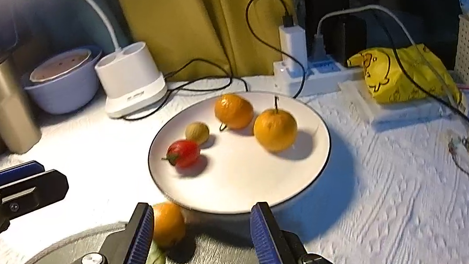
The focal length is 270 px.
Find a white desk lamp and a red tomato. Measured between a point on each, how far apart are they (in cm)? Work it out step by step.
White desk lamp: pixel (131, 92), depth: about 42.1 cm
Red tomato: pixel (183, 152), depth: about 25.9 cm
Offset across the image: about 12.9 cm
Depth offset = 42.1 - 25.9 = 16.2 cm
Distance = sqrt(offset across the image^2 + depth offset^2) = sqrt(12.9^2 + 16.2^2) = 20.7 cm
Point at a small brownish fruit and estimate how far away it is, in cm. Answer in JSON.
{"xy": [197, 132], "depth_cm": 28.9}
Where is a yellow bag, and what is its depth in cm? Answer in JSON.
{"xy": [394, 86], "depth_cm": 23.9}
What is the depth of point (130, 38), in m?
0.434
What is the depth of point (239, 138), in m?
0.295
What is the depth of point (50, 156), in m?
0.349
